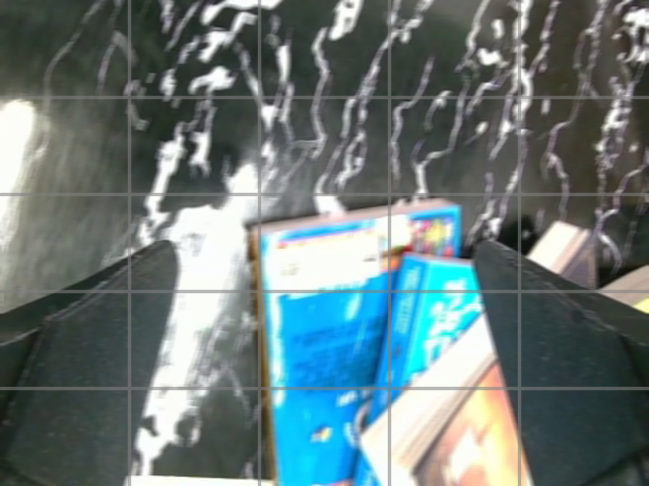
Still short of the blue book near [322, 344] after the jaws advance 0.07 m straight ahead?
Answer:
Nope.
